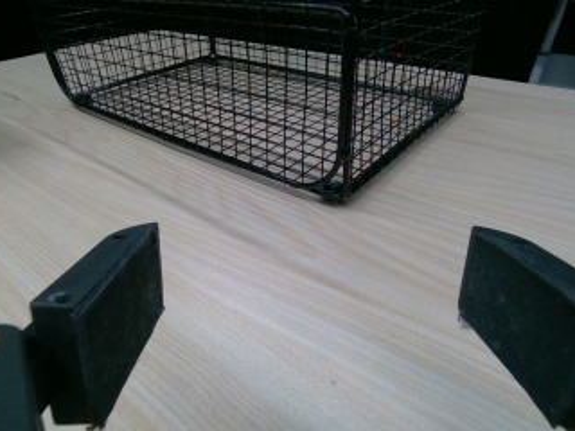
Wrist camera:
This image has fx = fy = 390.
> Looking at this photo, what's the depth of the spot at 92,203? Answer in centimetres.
That's 24.1 centimetres.
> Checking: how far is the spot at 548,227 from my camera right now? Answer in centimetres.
About 22.0 centimetres from the camera.
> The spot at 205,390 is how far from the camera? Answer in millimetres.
141 millimetres from the camera.
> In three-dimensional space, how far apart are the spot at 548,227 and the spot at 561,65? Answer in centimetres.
Best guess: 189.2 centimetres.
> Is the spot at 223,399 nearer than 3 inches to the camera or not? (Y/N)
N
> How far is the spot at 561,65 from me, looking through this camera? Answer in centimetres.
The depth is 168.4 centimetres.
